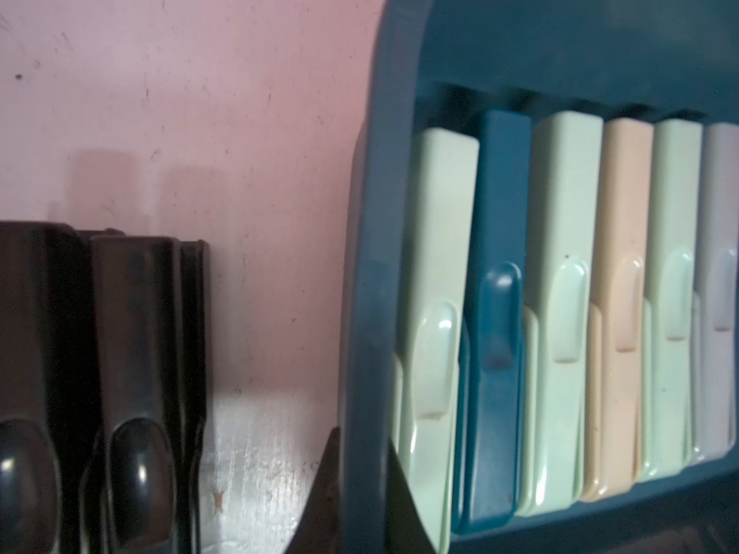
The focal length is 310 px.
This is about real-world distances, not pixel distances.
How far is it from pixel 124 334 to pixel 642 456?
199 millimetres

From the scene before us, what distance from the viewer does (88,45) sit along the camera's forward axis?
10.0 centimetres

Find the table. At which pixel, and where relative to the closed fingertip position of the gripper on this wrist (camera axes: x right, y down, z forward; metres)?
[194,121], offset (-0.060, -0.104, 0.016)

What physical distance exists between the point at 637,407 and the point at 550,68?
13.1cm

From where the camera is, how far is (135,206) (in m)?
0.106

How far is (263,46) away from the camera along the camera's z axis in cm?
11.8

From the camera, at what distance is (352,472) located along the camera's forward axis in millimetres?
62

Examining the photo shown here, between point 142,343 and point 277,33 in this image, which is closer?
point 142,343

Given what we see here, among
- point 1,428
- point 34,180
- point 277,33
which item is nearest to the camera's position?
point 1,428

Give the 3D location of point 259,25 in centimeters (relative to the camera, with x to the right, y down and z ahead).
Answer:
(-4.3, -9.2, 11.7)

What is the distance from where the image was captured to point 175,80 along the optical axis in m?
0.109

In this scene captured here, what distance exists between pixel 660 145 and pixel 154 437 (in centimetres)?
20.7

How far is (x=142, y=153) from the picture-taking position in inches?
4.19

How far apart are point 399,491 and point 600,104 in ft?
0.474

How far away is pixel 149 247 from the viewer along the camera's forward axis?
79 millimetres

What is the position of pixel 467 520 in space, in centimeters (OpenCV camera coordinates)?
(3.5, 8.2, 11.6)

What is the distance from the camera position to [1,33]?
0.092 meters

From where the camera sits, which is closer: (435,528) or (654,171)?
(435,528)
